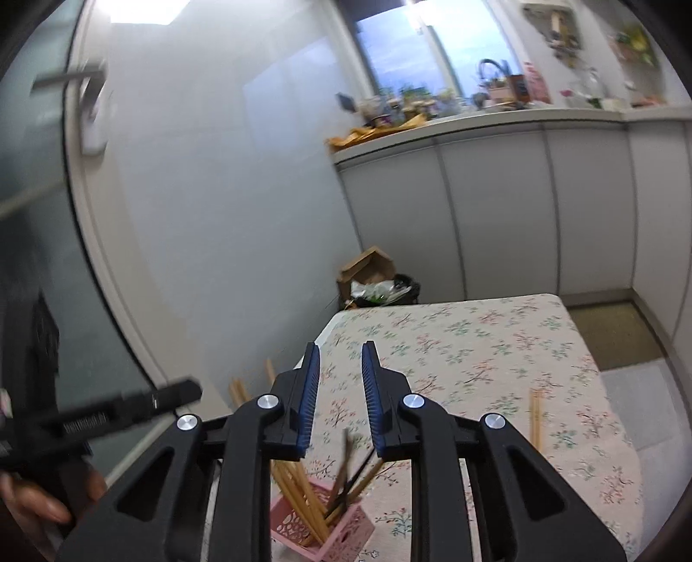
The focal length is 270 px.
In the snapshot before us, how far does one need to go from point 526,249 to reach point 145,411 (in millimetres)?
1075

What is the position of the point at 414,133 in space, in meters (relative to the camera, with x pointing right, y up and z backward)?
(0.258, 0.533, -0.792)

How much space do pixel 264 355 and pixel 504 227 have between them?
2.907 feet

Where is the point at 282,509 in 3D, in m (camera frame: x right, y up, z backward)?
(-0.058, -0.220, -0.189)

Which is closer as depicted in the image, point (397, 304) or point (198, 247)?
point (198, 247)

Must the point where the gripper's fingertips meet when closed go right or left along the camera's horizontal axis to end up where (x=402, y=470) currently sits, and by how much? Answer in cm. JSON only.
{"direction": "right", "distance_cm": 7.9}

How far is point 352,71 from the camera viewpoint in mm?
1295

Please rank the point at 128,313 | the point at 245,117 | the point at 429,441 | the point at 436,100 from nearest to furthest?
the point at 429,441 < the point at 128,313 < the point at 245,117 < the point at 436,100

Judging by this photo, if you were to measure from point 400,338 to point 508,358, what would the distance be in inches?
9.22

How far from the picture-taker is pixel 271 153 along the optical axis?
698 mm

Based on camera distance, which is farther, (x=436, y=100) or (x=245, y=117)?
(x=436, y=100)

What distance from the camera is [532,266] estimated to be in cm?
81.4

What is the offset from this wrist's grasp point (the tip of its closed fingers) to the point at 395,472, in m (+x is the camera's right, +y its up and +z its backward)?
(0.071, -0.207, -0.153)

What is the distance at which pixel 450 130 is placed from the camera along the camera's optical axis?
732 millimetres

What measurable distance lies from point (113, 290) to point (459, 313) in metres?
0.635

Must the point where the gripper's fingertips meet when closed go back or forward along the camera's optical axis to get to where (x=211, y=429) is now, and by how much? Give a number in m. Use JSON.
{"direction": "back", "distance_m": 0.057}

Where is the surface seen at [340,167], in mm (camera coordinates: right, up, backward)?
(-1, 476, -992)

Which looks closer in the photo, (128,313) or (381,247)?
(128,313)

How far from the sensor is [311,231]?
84.3cm

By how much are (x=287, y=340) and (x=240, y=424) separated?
667 millimetres

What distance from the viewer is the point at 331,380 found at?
19.36 inches

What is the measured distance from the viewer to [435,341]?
504 millimetres

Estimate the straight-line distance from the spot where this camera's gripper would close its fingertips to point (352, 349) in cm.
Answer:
45.0

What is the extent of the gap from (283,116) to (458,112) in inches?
40.34

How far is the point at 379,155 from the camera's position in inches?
35.53

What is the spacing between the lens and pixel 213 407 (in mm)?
361

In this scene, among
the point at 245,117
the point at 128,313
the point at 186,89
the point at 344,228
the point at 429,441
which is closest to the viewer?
the point at 429,441
